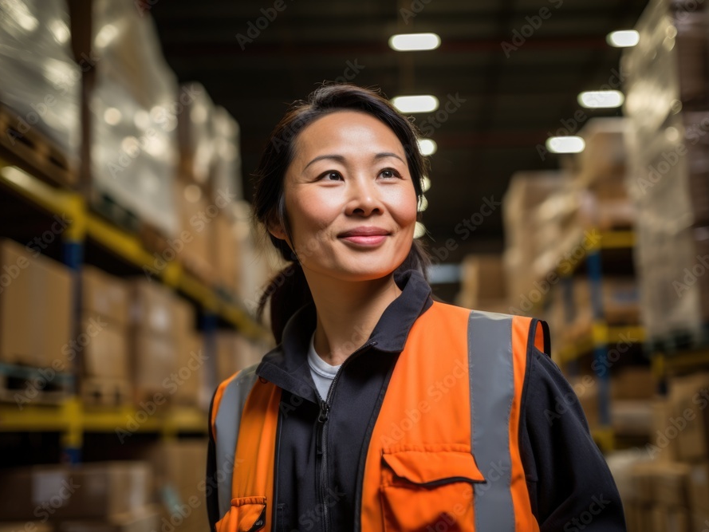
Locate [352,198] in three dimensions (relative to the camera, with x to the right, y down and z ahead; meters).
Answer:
(-0.01, -0.15, 1.69)

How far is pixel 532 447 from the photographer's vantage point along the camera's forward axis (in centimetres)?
154

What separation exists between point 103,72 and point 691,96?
2.85m

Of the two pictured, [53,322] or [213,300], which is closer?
[53,322]

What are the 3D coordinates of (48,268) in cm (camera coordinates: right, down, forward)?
(-128, 1, 310)

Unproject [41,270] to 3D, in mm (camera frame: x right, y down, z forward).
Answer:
(-1271, 19, 3030)

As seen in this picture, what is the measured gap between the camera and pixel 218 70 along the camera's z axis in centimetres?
1001

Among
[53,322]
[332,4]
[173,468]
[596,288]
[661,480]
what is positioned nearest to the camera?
[53,322]

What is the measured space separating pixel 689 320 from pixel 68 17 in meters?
3.23

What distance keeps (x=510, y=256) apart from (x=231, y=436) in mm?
6854

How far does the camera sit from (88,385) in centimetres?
356

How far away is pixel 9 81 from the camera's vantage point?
2.67 meters

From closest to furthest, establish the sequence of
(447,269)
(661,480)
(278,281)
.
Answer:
(278,281) < (661,480) < (447,269)

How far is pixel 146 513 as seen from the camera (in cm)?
366

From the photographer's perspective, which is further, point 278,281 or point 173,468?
point 173,468

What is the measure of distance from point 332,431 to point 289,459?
130 mm

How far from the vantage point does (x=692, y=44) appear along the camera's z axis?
135 inches

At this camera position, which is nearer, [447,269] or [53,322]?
[53,322]

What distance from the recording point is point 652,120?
12.9 feet

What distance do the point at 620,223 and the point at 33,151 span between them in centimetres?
417

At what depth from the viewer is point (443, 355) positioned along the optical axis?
5.39 feet

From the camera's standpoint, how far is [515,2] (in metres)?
8.24

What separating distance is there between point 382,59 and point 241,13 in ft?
7.14
